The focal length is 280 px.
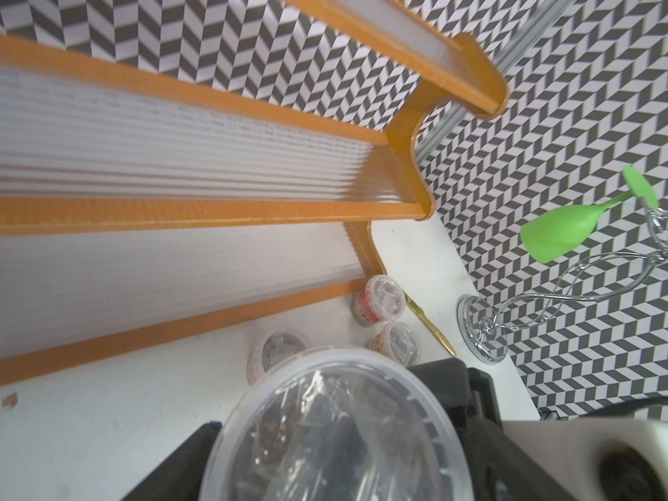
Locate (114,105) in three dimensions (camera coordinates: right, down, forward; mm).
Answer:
(-176, -108, 230)

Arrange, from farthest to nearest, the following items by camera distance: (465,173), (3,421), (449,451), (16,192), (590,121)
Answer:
(465,173)
(590,121)
(3,421)
(16,192)
(449,451)

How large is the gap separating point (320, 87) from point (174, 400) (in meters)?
0.55

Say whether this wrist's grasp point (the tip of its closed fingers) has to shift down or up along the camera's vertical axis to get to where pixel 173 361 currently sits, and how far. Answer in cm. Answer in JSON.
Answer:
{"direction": "down", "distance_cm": 5.8}

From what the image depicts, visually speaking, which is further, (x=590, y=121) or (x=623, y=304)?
(x=590, y=121)

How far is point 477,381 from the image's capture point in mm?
149

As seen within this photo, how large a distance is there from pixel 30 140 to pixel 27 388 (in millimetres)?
194

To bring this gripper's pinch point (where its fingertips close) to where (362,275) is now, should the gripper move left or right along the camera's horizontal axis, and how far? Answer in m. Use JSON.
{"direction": "right", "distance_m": 0.053}

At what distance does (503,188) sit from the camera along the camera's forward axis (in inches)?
27.55

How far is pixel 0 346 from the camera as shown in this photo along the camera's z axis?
232 mm

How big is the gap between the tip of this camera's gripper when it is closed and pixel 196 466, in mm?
42

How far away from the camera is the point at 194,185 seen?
23.8 centimetres

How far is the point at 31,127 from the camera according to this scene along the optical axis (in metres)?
0.19

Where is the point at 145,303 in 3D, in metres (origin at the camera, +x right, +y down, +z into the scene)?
(-0.209, 0.057, 0.305)

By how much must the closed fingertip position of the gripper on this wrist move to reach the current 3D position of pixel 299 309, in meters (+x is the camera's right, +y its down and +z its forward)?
(-0.050, 0.028, 0.317)

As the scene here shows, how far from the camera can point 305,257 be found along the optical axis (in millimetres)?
459

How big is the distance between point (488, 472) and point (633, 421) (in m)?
0.05

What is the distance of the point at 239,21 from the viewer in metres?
0.43

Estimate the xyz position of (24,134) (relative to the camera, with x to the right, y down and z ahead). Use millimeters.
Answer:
(-205, -71, 188)

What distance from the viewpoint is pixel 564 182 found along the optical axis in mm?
609

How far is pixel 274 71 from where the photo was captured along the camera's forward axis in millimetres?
511

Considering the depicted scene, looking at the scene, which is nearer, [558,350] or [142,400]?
[142,400]

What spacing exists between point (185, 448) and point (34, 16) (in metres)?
0.51

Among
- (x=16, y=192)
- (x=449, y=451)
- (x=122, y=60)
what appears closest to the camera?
(x=449, y=451)

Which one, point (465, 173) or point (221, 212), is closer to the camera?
point (221, 212)

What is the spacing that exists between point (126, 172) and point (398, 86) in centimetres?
59.9

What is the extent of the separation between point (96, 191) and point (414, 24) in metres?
0.31
